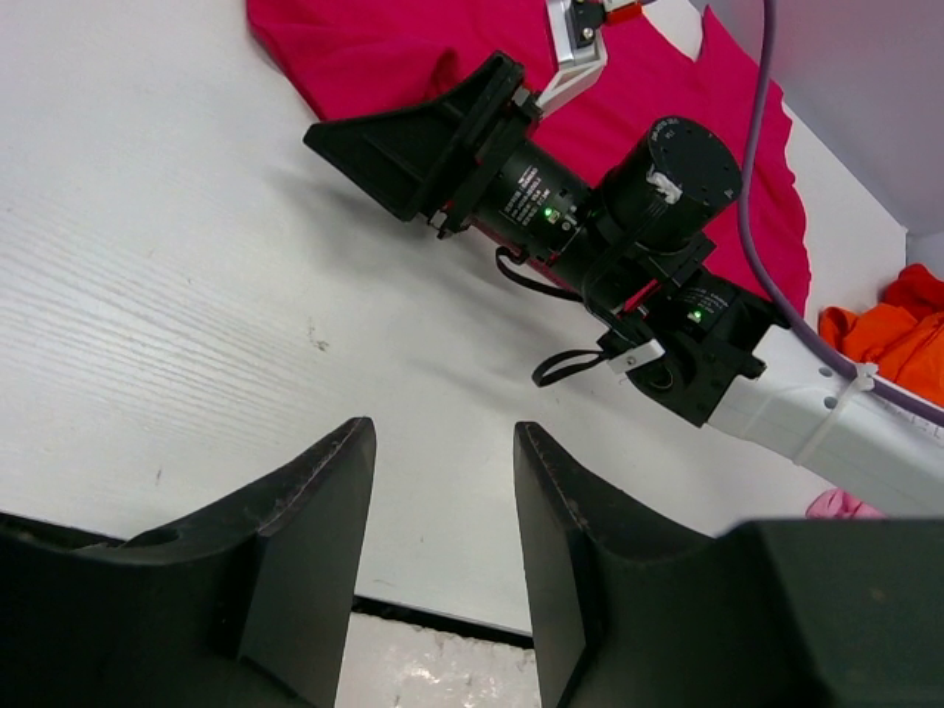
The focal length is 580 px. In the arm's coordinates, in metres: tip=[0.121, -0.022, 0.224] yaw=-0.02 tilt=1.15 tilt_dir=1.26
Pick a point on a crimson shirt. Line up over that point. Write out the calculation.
Crimson shirt: pixel (384, 52)
Going straight down, the gripper lands at: (252, 449)
Error right in the image ≈ 0.059 m
Error up in the image ≈ 0.264 m
Image right, in the arm's axes = (cos(yaw), sin(yaw)) = (cos(-0.02), sin(-0.02)) = (1.000, -0.020)
Image up, in the arm's axes = (-sin(yaw), cos(yaw)) = (0.020, 1.000)
Move = error right · image right + error up · image up = 0.059 · (1.000, -0.020) + 0.264 · (0.020, 1.000) = (0.064, 0.263) m
New position = tip + move = (0.121, -0.022) + (0.064, 0.263) = (0.185, 0.241) m
Distance to move = √(0.064² + 0.263²) = 0.271 m
Lined up before moving (within 0.02 m)? 0.271 ≥ 0.02, so no
